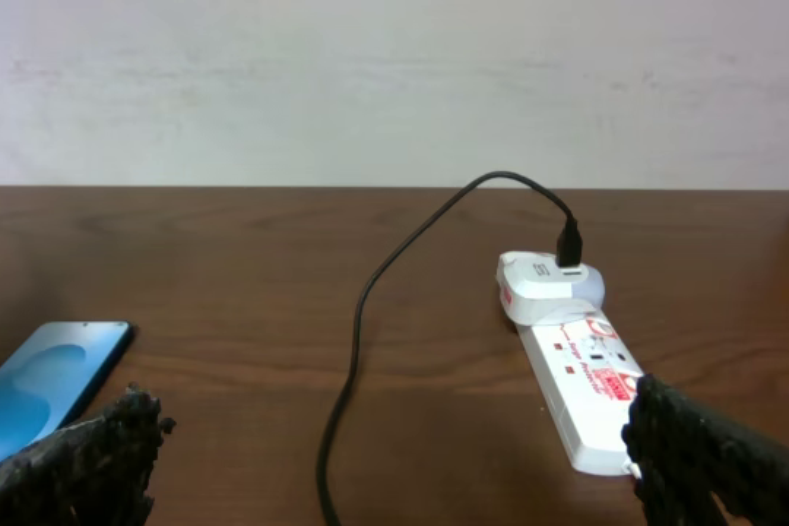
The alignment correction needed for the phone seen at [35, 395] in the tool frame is 22.4 centimeters to the left and 13.4 centimeters down.
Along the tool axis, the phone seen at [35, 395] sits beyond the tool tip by 16.7 centimeters.
